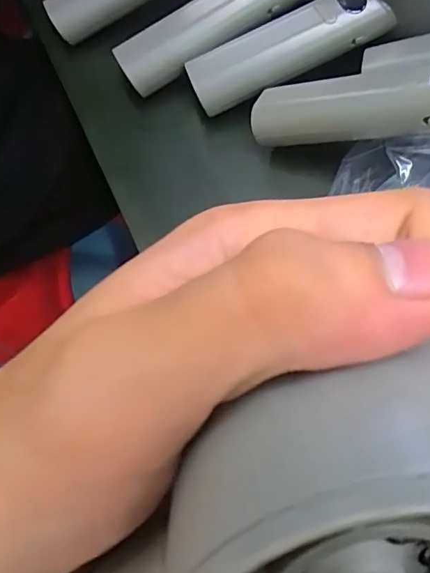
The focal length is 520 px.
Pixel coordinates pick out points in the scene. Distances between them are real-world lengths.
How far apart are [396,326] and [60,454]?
4.7 cm

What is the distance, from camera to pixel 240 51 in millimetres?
257

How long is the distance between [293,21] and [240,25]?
0.093 feet

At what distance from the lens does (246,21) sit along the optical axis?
0.259 metres

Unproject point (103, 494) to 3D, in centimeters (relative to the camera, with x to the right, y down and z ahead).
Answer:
(-1.4, 2.7, 7.8)

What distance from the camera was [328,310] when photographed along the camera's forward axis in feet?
0.222

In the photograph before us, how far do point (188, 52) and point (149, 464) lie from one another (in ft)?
0.785

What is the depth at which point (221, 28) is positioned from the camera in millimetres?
262

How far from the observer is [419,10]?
230mm

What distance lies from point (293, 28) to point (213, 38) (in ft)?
0.140

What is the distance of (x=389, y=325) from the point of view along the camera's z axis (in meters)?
0.070

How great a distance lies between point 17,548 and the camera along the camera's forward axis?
8.4 centimetres

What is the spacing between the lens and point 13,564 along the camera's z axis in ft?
0.289

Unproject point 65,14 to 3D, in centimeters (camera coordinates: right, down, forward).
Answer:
(-8.7, -15.8, 29.7)

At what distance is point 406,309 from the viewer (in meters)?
0.070

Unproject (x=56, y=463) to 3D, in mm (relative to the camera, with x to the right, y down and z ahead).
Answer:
(-20, 22, 77)
